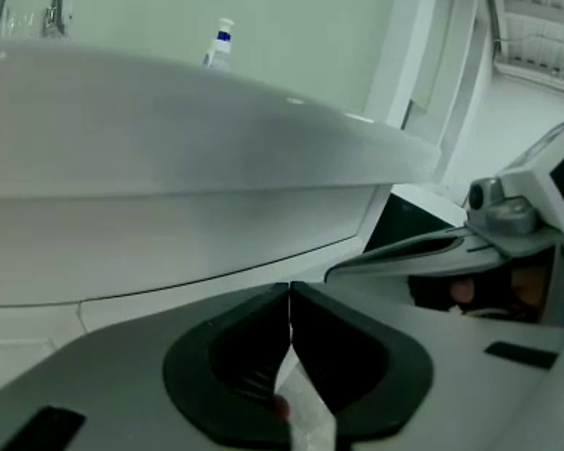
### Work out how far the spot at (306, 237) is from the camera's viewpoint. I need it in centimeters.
21.6 cm

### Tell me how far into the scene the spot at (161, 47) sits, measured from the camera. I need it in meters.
0.445 m

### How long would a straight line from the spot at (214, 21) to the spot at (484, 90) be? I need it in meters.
3.506 m

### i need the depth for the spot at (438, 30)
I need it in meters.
1.074 m

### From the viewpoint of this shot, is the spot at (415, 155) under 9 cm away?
No

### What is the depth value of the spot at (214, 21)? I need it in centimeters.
46.8 cm

